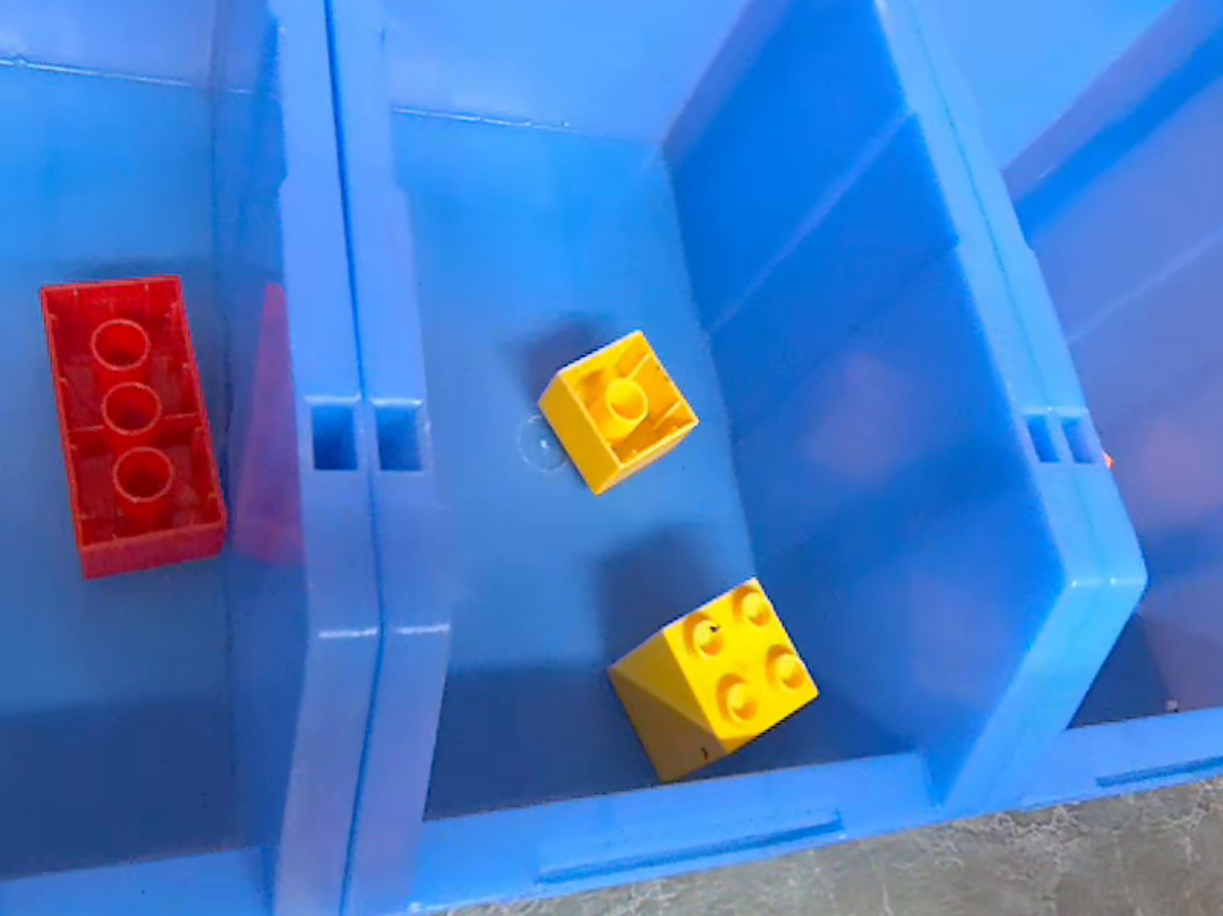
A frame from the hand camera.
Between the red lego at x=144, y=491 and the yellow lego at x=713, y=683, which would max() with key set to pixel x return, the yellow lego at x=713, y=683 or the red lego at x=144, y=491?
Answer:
The yellow lego.
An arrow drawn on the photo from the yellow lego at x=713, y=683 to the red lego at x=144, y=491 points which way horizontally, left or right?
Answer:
Left.
